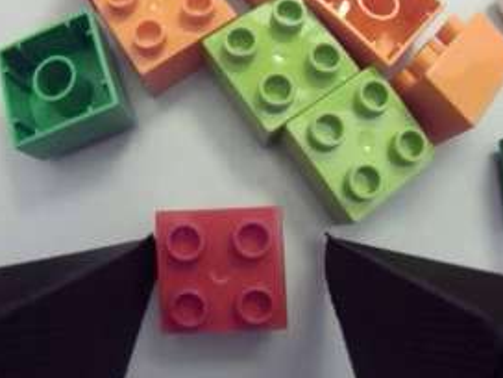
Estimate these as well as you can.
Q: What depth would a depth sensor at the camera report for the red brick (cm)?
A: 9.7
Q: Grasp planning: width of the red brick (cm)?
A: 3.1
